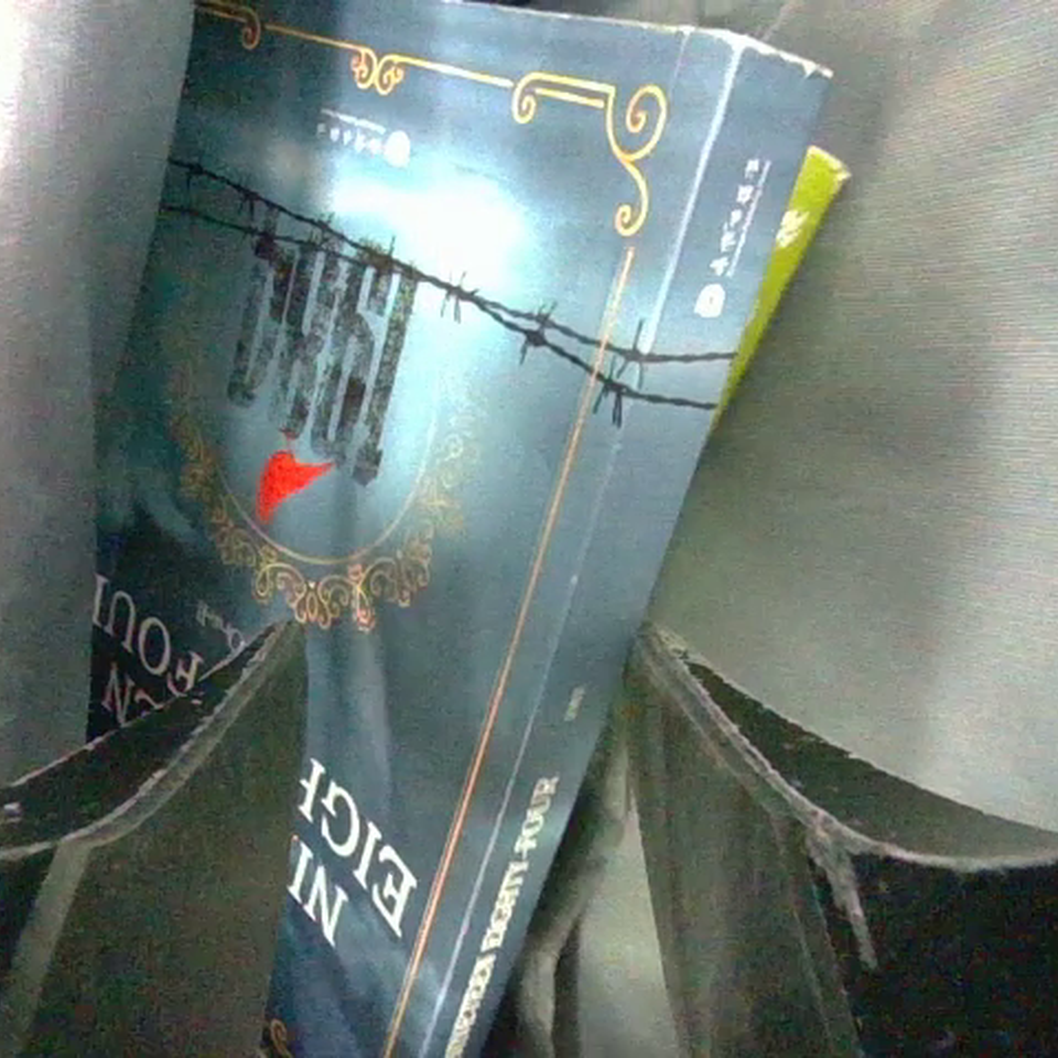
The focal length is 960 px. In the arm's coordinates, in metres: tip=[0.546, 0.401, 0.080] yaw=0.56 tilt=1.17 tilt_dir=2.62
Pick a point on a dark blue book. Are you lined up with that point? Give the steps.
Dark blue book: at (426, 417)
Where the gripper would land if lowered straight down: (465, 639)
Error right in the image ≈ 0.009 m (measured in the arm's xy plane; from this camera angle, the point appears left of the landing spot)
Error up in the image ≈ 0.032 m
Image right, in the arm's axes = (cos(yaw), sin(yaw)) = (cos(0.56), sin(0.56)) = (0.847, 0.531)
Image up, in the arm's axes = (-sin(yaw), cos(yaw)) = (-0.531, 0.847)
Move = error right × image right + error up × image up = 0.009 × (0.847, 0.531) + 0.032 × (-0.531, 0.847) = (-0.009, 0.032) m
New position = tip + move = (0.546, 0.401) + (-0.009, 0.032) = (0.537, 0.433) m
Distance to move = √((-0.009)² + 0.032²) = 0.033 m
Lined up (within 0.02 m)? 0.033 ≥ 0.02, so no
